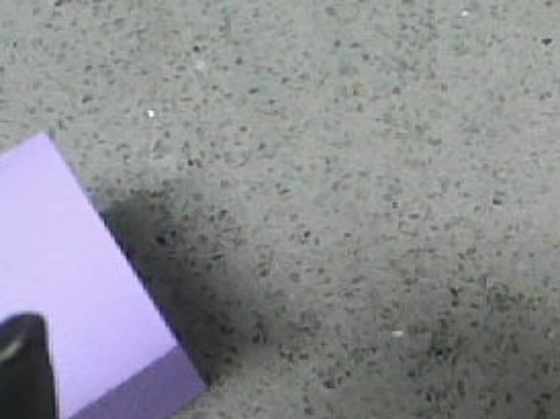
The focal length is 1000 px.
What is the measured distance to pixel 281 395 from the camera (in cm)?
27.5

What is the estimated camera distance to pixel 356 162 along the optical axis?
29.4cm

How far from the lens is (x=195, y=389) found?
0.866ft

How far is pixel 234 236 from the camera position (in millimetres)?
288

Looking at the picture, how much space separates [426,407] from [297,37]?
116 mm

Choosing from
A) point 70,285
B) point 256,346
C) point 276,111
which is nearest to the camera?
point 70,285

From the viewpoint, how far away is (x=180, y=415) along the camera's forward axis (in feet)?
0.899

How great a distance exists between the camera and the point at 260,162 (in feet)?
0.968

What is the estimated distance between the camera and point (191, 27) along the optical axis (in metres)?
0.310

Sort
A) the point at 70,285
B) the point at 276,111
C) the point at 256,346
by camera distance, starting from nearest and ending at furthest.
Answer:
the point at 70,285 → the point at 256,346 → the point at 276,111

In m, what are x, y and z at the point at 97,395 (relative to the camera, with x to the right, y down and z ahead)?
(-0.037, 0.038, 0.217)

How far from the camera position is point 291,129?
0.977 feet

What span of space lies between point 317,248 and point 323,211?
0.036 feet

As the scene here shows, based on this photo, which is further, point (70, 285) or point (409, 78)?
point (409, 78)

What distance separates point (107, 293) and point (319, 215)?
0.083 meters

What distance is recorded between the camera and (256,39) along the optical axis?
0.307m

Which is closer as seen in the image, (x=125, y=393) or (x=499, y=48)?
(x=125, y=393)

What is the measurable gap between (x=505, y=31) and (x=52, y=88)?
0.139 metres

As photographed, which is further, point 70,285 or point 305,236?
point 305,236

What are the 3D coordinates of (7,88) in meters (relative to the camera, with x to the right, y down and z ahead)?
(-0.081, -0.036, 0.305)

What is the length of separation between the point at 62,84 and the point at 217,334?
8.9cm

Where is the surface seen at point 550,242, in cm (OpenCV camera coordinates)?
(7.7, 0.9, 28.4)
